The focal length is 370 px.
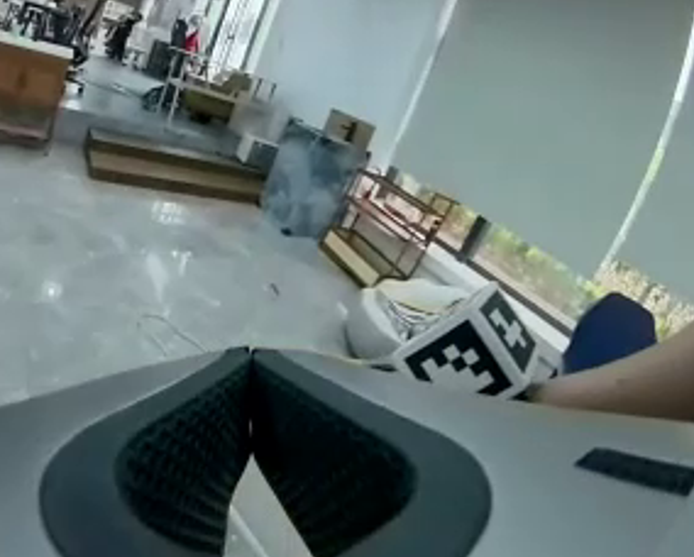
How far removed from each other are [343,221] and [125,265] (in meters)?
1.886

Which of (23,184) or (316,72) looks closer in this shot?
(23,184)

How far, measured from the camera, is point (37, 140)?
2.053m

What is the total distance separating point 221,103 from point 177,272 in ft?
10.077

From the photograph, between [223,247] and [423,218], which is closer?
[223,247]

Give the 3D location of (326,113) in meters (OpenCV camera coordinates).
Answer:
(-0.156, -1.619, 3.429)

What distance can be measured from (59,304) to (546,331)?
2477 millimetres

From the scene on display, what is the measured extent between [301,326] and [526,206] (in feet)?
5.510

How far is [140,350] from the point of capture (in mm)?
1287

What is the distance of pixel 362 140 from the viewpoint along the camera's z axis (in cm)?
296.5

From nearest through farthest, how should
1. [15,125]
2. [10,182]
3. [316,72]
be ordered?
[10,182], [15,125], [316,72]

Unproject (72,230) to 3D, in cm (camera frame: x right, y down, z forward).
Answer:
(-141.0, -18.1, 157.1)

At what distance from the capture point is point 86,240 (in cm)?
158.7

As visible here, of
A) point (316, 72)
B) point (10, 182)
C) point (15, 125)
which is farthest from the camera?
point (316, 72)

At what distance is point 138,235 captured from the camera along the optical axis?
6.120 ft

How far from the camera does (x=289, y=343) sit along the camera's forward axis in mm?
1794

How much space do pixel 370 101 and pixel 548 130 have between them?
1515 millimetres

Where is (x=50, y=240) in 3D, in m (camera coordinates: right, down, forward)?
(-1.420, -0.109, 1.426)

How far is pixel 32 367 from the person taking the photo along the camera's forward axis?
37.54 inches

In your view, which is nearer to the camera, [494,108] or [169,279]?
[169,279]

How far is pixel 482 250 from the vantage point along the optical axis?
2.904m

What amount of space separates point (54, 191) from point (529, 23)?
3.445 metres

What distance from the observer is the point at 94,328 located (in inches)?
48.31
